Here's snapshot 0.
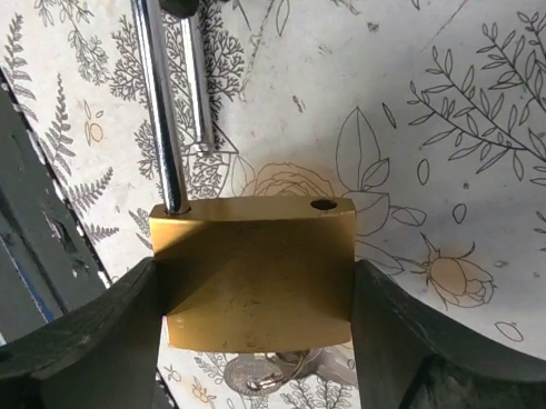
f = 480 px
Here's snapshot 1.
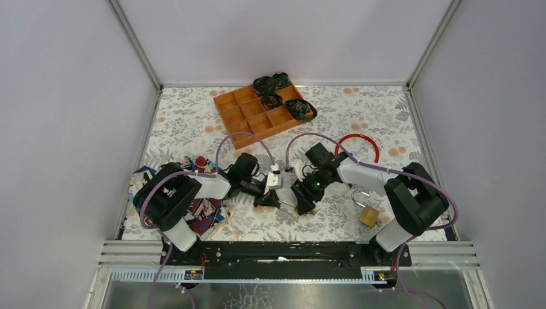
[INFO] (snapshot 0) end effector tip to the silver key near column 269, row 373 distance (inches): 2
